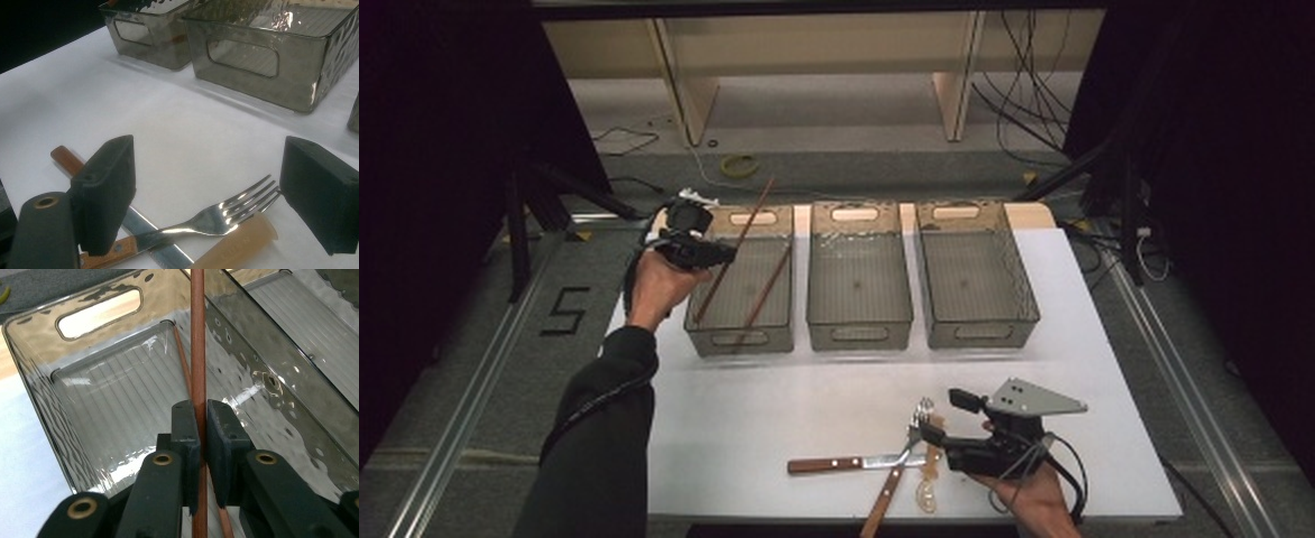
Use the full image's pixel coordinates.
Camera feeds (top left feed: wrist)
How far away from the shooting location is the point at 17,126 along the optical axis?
1.049 ft

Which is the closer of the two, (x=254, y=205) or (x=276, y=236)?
(x=276, y=236)

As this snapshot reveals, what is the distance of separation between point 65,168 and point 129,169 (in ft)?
0.573

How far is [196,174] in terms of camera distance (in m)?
0.207

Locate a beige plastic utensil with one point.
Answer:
(235, 245)

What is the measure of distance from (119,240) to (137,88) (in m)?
0.207

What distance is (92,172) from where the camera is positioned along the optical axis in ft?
0.232

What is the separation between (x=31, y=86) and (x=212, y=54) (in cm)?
30.5

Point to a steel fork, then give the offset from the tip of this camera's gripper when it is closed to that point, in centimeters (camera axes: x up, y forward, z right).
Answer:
(217, 215), offset (-5.0, 6.3, 1.6)

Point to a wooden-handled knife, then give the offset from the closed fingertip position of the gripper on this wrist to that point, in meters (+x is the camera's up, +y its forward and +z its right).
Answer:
(66, 161), offset (-0.017, 0.130, -0.123)

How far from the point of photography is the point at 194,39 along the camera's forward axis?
0.883ft

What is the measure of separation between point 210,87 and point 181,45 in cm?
7.3

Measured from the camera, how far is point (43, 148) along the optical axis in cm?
27.5

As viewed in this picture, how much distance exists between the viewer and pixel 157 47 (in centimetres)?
32.9

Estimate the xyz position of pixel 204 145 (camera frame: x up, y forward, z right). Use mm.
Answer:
(-10, 229, 24)

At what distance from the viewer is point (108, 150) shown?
86 millimetres

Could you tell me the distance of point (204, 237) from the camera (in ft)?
0.550

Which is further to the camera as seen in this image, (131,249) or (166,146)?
(166,146)

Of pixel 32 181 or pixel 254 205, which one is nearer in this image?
pixel 254 205

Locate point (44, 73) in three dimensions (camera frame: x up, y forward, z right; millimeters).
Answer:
(105, 421, -232)
